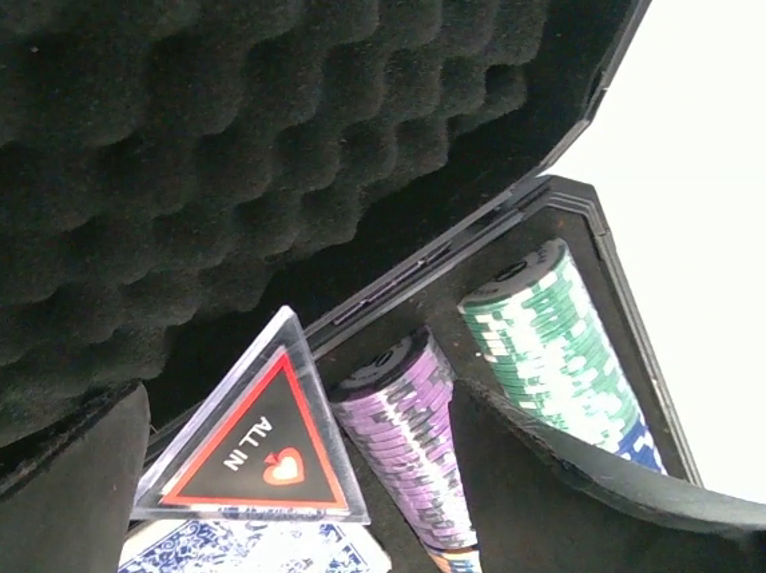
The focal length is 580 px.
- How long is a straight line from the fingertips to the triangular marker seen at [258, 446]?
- 23mm.
